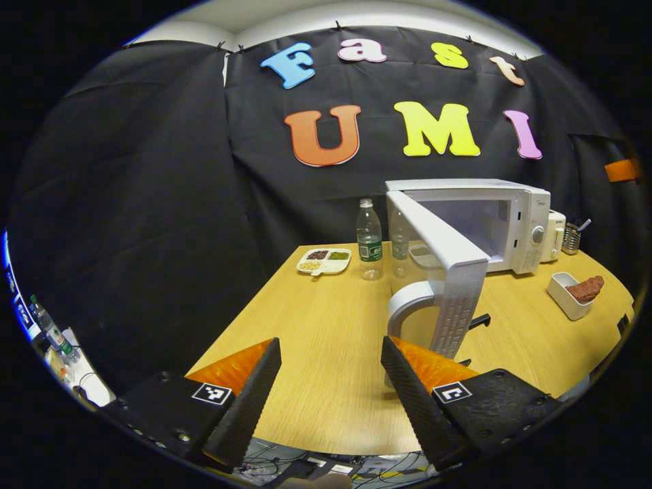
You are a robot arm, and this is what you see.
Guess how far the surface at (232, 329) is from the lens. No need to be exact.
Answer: roughly 38 centimetres
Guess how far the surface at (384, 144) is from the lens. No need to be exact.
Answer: roughly 73 centimetres
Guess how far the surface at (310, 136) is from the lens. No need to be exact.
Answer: roughly 76 centimetres
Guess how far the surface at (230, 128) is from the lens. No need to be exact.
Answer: roughly 76 centimetres
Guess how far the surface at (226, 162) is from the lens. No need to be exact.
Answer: roughly 75 centimetres
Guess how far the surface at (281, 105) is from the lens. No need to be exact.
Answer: roughly 72 centimetres
